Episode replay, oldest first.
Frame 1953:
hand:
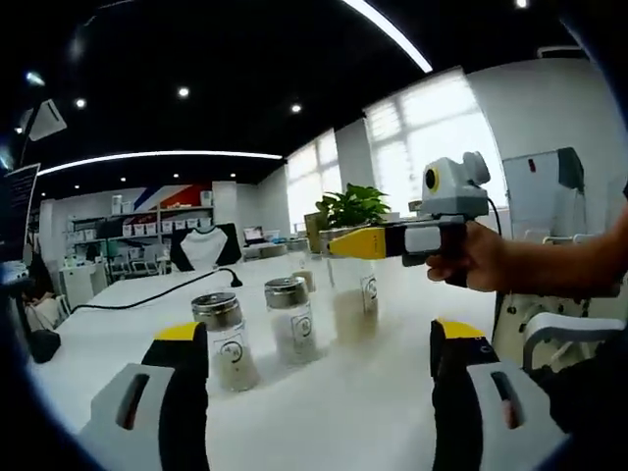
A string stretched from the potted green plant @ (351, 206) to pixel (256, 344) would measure 0.86 meters.
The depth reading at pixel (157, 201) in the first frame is 3.82 meters.
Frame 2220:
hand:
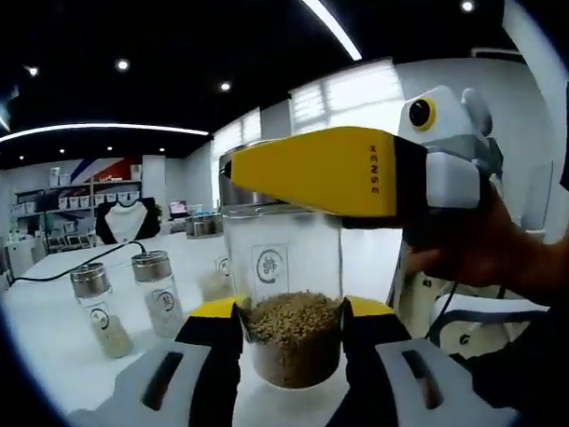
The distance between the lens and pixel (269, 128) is 3.00 meters.
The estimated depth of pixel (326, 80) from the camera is 2.30 meters.
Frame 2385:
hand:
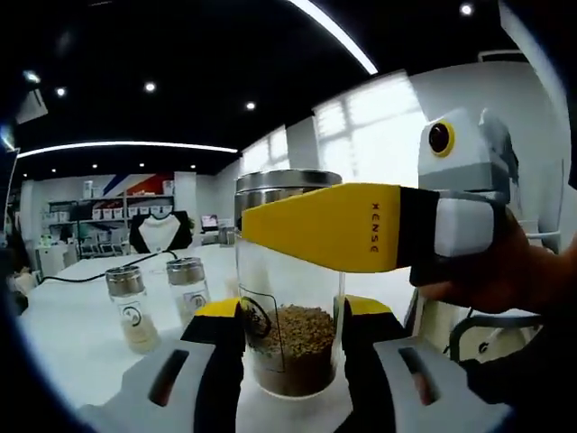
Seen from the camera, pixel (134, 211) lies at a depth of 3.42 meters.
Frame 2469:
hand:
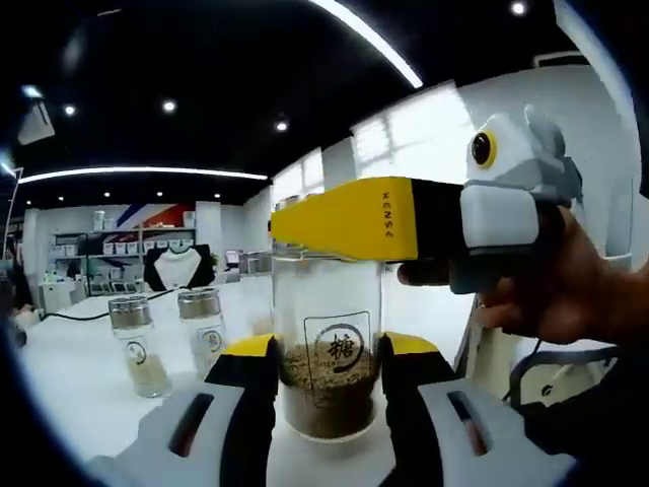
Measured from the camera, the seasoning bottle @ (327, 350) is 0.08 meters away.
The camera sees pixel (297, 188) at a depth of 3.78 meters.
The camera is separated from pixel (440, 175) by 2.05 meters.
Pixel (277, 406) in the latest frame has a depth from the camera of 0.12 meters.
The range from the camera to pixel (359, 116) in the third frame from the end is 2.11 meters.
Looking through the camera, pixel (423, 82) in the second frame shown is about 1.51 meters away.
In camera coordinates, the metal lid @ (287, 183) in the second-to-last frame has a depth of 0.07 meters.
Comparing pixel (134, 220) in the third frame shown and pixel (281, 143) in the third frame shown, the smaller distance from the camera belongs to pixel (134, 220) in the third frame shown.
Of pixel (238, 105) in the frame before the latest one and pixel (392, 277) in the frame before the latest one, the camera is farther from pixel (238, 105) in the frame before the latest one.
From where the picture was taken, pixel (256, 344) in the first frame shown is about 0.23 meters away.
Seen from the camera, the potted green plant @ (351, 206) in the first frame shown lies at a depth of 1.01 meters.
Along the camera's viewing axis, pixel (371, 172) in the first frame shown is 2.73 meters out.
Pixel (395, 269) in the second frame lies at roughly 0.28 meters from the camera.
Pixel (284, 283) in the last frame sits 0.08 meters from the camera.
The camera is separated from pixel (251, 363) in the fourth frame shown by 0.07 meters.
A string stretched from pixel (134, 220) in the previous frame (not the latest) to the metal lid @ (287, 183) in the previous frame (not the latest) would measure 1.39 meters.
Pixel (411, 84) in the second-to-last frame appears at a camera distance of 1.67 meters.
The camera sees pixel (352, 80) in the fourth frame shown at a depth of 2.12 meters.
